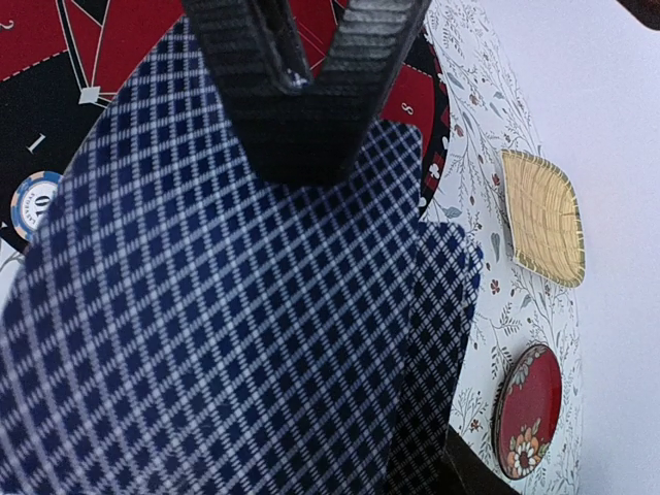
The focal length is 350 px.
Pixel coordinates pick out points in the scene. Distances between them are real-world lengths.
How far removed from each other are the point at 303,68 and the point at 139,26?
202 mm

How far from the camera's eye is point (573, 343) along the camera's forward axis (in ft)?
1.413

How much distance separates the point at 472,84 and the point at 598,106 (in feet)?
0.680

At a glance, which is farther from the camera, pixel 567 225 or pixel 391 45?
pixel 567 225

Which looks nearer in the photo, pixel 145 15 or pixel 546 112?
pixel 145 15

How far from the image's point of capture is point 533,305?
0.374 m

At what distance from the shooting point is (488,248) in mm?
340

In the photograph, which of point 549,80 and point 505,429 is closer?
point 505,429

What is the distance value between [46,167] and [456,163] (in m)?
0.347

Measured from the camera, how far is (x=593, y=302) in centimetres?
42.6

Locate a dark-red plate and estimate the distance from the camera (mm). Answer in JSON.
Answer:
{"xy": [532, 413], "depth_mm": 335}

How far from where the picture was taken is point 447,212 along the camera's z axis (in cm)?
31.4

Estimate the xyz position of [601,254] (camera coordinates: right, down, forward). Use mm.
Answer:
(397, 13, 411)

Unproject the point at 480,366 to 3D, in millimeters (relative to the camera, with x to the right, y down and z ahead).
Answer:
(143, 117, 306)

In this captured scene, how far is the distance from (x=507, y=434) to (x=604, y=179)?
0.371m

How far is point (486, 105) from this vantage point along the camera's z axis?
1.312 feet

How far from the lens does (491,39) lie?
471 mm

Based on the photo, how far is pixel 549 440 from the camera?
0.336 m
